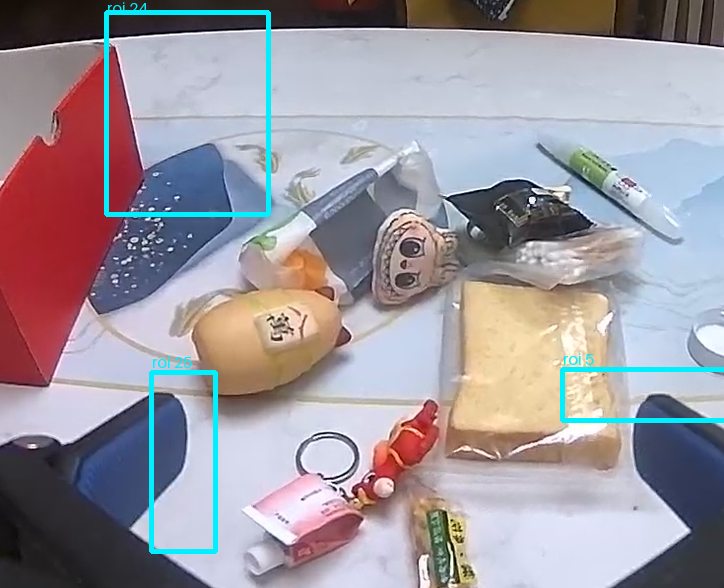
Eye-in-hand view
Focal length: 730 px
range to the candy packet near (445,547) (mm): 286
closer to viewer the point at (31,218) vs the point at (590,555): point at (590,555)
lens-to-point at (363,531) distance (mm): 312
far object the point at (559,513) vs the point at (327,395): point at (327,395)
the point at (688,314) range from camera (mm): 397
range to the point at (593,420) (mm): 319
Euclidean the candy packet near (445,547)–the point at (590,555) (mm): 66
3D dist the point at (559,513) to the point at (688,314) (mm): 158
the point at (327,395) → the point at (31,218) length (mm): 181
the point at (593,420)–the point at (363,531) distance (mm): 114
